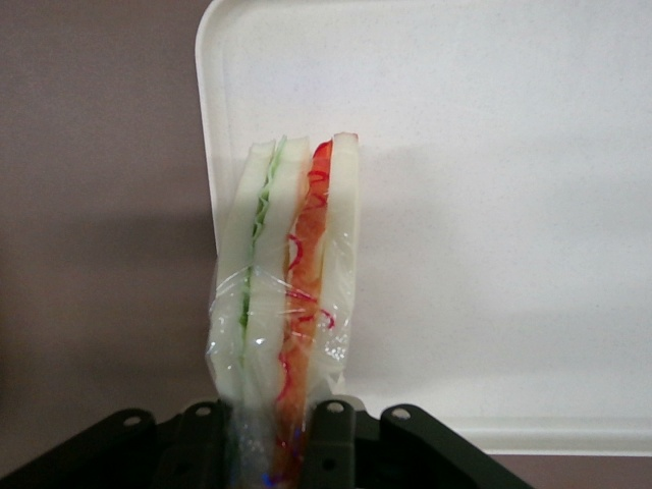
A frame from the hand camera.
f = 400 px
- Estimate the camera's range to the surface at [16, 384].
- Around 26.8 cm
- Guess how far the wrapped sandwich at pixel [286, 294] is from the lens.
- Around 13.3 cm
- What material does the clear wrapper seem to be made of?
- Plastic
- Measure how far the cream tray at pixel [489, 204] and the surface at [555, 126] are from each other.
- Around 5.0 cm
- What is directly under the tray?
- A brownish-grey surface
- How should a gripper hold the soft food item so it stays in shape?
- Gently, without squeezing
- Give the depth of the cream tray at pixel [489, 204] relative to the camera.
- Around 21.4 cm
